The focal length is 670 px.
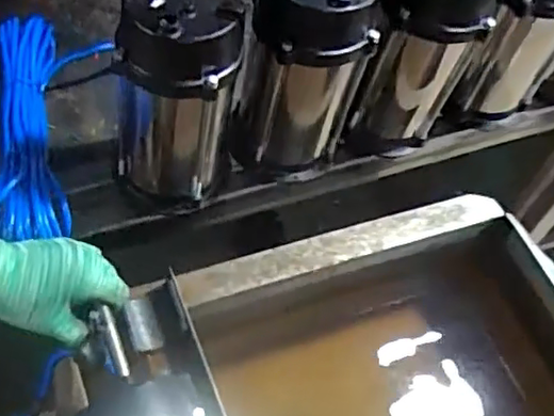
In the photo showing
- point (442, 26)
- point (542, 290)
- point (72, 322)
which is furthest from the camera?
point (542, 290)

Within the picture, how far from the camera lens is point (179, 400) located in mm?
552

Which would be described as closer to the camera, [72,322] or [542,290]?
[72,322]

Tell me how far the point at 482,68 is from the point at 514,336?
33.7 cm

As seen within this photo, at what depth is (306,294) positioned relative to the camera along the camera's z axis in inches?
34.01

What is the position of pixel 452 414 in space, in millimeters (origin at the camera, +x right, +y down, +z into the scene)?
(215, 255, 844)

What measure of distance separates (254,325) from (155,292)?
0.609ft

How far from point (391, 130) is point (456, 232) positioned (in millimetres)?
151

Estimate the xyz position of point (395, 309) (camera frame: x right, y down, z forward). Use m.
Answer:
(0.164, 0.142, 0.950)

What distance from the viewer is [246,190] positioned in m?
0.822

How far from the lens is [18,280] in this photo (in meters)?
0.554

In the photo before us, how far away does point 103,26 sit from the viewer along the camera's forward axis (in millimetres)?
966

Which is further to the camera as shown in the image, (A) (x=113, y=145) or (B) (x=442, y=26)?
(A) (x=113, y=145)

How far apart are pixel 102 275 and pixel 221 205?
0.258 m

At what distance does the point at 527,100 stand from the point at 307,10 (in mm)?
396

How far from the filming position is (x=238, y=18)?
0.609 meters

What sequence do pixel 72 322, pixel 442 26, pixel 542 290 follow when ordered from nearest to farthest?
1. pixel 72 322
2. pixel 442 26
3. pixel 542 290

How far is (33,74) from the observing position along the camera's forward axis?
0.835 meters

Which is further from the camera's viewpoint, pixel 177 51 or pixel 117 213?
pixel 117 213

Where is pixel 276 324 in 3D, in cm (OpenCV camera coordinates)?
(-0.1, 15.2, 87.0)

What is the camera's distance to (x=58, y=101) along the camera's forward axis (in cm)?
88.0

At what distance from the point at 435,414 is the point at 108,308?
46.8 cm

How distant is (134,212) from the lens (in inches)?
30.36
